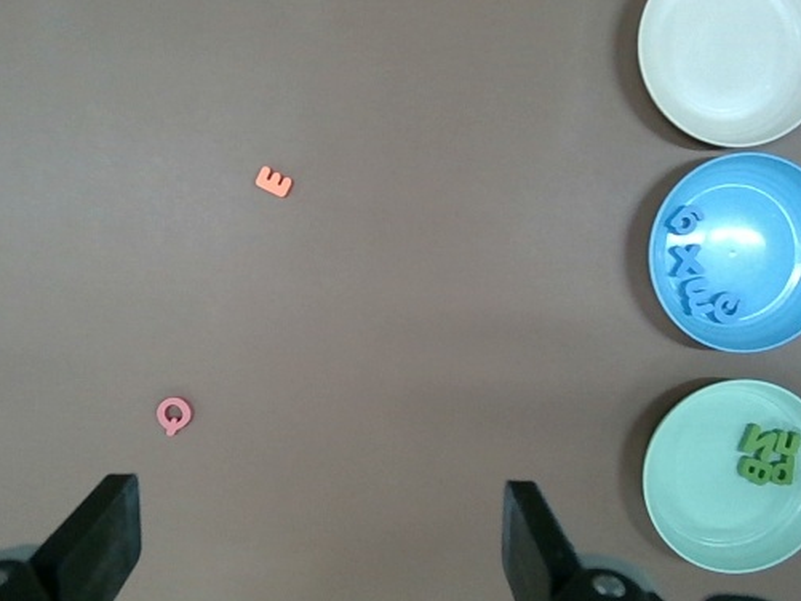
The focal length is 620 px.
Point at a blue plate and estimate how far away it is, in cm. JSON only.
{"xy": [745, 251], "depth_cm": 62.8}
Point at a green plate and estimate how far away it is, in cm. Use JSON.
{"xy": [728, 520], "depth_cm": 63.7}
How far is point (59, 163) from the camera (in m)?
0.605
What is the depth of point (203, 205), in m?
0.612
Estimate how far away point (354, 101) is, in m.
0.612
